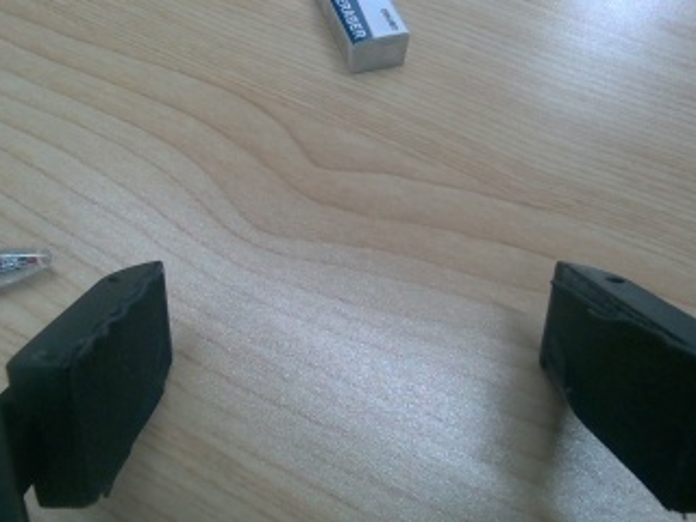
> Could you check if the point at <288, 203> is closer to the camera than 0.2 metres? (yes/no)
Yes
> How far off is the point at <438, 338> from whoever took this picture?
The point at <438, 338> sits about 0.107 metres away.
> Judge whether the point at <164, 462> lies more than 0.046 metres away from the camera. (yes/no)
Yes
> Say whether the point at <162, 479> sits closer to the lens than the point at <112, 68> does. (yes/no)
Yes
